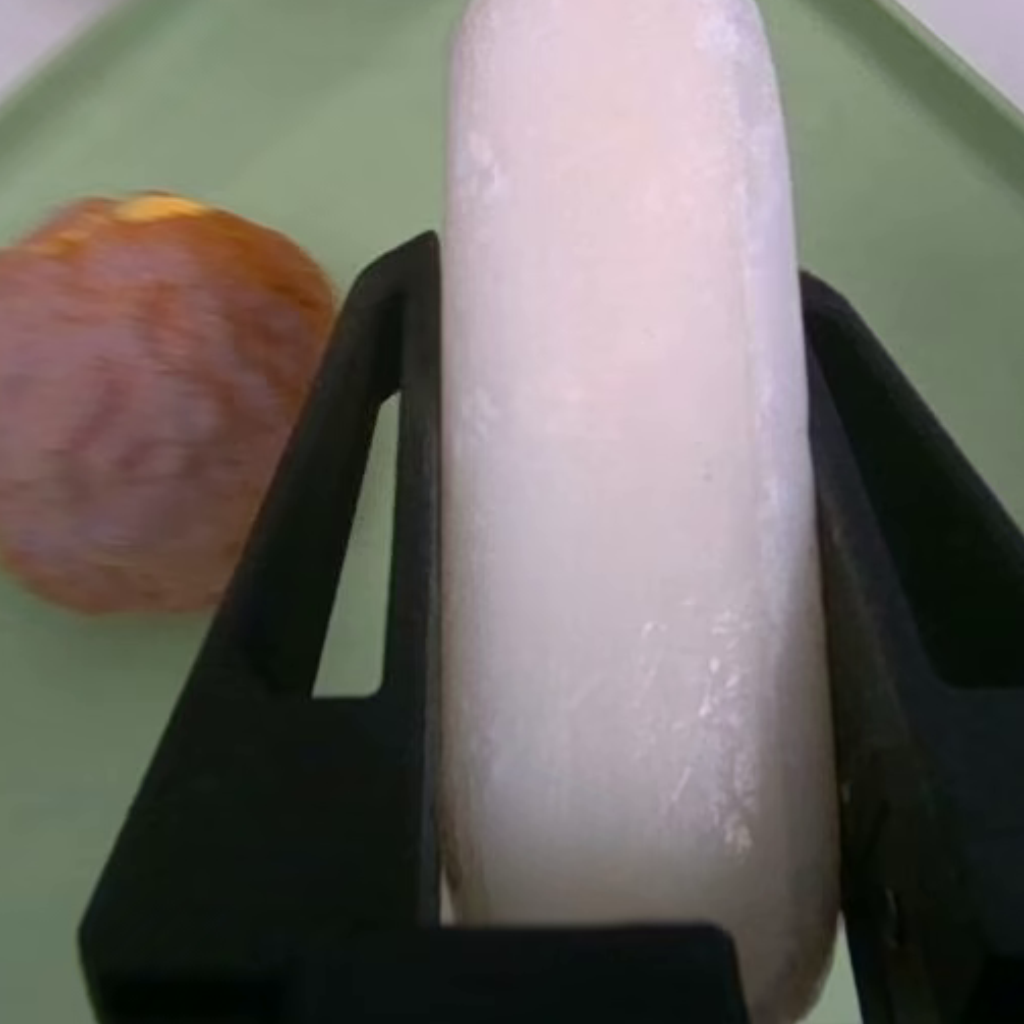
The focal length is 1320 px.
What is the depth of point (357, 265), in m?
0.26
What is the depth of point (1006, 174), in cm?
25.1
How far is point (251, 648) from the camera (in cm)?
8.6
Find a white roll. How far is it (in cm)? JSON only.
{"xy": [634, 676], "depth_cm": 8.8}
